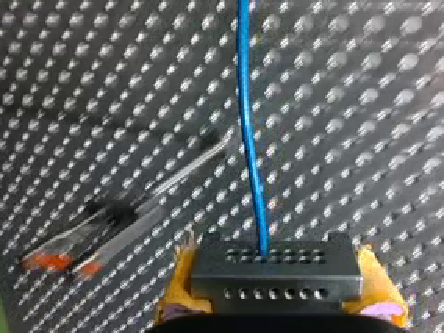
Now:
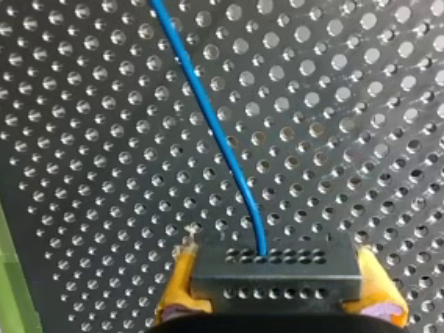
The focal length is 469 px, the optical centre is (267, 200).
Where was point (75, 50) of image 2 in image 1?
[54, 176]
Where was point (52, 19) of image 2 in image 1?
[38, 149]
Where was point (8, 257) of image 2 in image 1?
out of view
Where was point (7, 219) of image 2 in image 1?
out of view
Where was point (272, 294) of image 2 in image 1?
moved
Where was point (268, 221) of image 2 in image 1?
out of view
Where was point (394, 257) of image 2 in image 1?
out of view
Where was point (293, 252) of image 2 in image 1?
on the gripper
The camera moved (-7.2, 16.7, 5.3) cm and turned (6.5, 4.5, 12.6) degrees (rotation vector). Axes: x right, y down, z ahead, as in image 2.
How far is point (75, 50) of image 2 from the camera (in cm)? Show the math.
Same point in image 1: (54, 176)
Lens distortion: small
Without the rotation = (54, 176) rotated by (-6.5, -4.5, -12.6) degrees = (12, 282)
Disparity in y = 282 − 50 = 232 px
Pixels from centre = 282 − 200 = 82 px
Depth = (focal length × move down − pixels from centre × move ahead) / disparity = (469 × 16.7 − 82 × 5.3) / 232 = (7832.3 − 434.6) / 232 = 7397.7 / 232 = 31.9 cm
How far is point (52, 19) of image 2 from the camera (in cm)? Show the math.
Same point in image 1: (38, 149)
Lens distortion: small
Without the rotation = (38, 149) rotated by (-6.5, -4.5, -12.6) degrees = (-9, 258)
Disparity in y = 258 − 19 = 239 px
Pixels from centre = 258 − 200 = 58 px
Depth = (focal length × move down − pixels from centre × move ahead) / disparity = (469 × 16.7 − 58 × 5.3) / 239 = (7832.3 − 307.4) / 239 = 7524.9 / 239 = 31.5 cm
